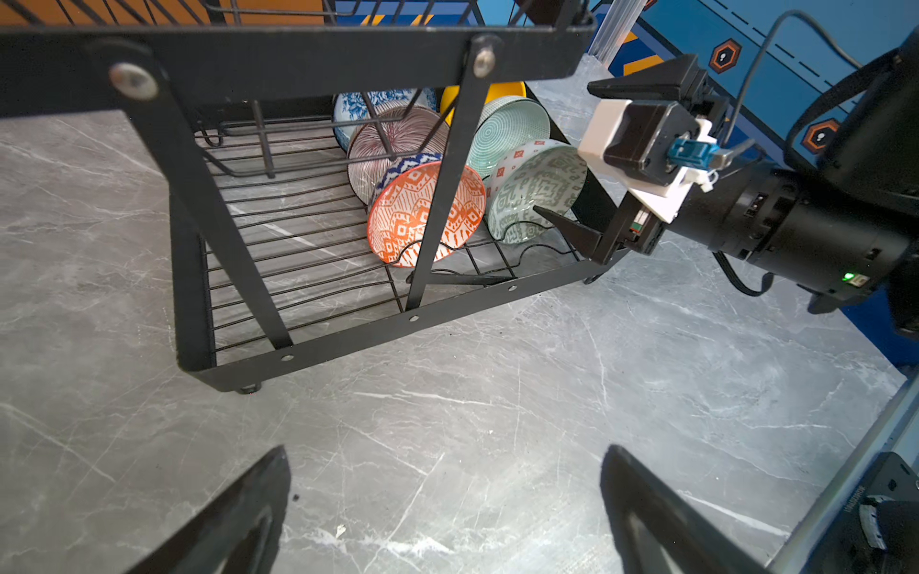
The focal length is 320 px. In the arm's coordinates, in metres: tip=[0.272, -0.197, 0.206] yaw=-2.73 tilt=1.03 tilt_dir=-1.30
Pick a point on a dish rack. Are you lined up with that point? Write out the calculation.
Dish rack: pixel (348, 338)
Where the gripper would land if it went straight down: (392, 482)
Offset right in the picture ~ -0.046 m
Offset up in the picture ~ 0.094 m
Picture right, in the arm's axes = (cos(yaw), sin(yaw)) = (cos(-2.73), sin(-2.73)) = (-0.916, -0.400)
Picture up, in the arm's axes = (-sin(yaw), cos(yaw)) = (0.400, -0.916)
Move = offset right * picture right + offset up * picture up = -0.046 * (-0.916, -0.400) + 0.094 * (0.400, -0.916) = (0.080, -0.068) m
New position = tip + move = (0.272, -0.197) + (0.080, -0.068) = (0.352, -0.265) m
Distance to move = sqrt(0.080**2 + (-0.068)**2) = 0.105 m
Lined up (within 0.02 m)? 0.105 >= 0.02, so no
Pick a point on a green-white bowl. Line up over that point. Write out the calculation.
Green-white bowl: pixel (537, 194)
Where the gripper would land if it went straight down: (392, 482)
Offset right in the picture ~ 0.137 m
Offset up in the picture ~ 0.258 m
Picture right, in the arm's axes = (cos(yaw), sin(yaw)) = (cos(-2.73), sin(-2.73)) = (-0.916, -0.400)
Picture up, in the arm's axes = (-sin(yaw), cos(yaw)) = (0.400, -0.916)
Move = offset right * picture right + offset up * picture up = 0.137 * (-0.916, -0.400) + 0.258 * (0.400, -0.916) = (-0.022, -0.291) m
New position = tip + move = (0.272, -0.197) + (-0.022, -0.291) = (0.250, -0.488) m
Distance to move = sqrt((-0.022)**2 + (-0.291)**2) = 0.292 m
Lined up to begin with (within 0.02 m)? 0.292 >= 0.02, so no
